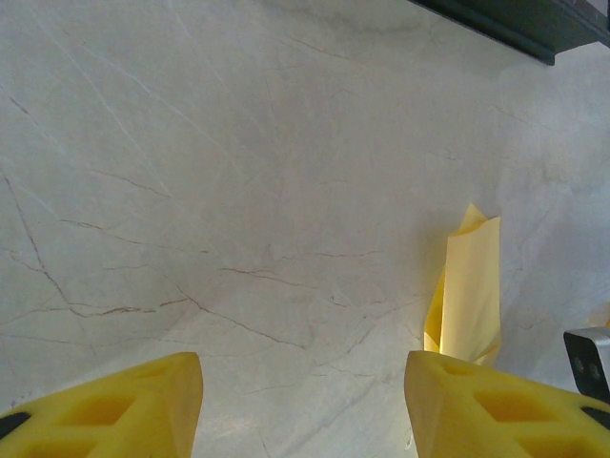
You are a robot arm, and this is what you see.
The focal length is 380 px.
For my depth test, please say which of pixel (503, 117) and pixel (323, 135) is the farther object. Return JSON.
Answer: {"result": "pixel (503, 117)"}
camera to pixel (160, 216) distance pls
Answer in centimeters. Return JSON.
Answer: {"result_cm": 12.5}
what is distance of pixel (301, 162) to the camera
Answer in centimeters. Return JSON.
Answer: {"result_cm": 15.9}
Give the depth of pixel (138, 135) relative to the camera. Answer in centimeters. Return JSON.
Answer: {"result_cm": 12.0}
quick check: pixel (41, 309) or pixel (466, 34) closer to cam? Return JSON.
Answer: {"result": "pixel (41, 309)"}
How far is pixel (138, 135) from pixel (301, 162), in centimeters? Return JSON.
Answer: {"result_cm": 6.6}
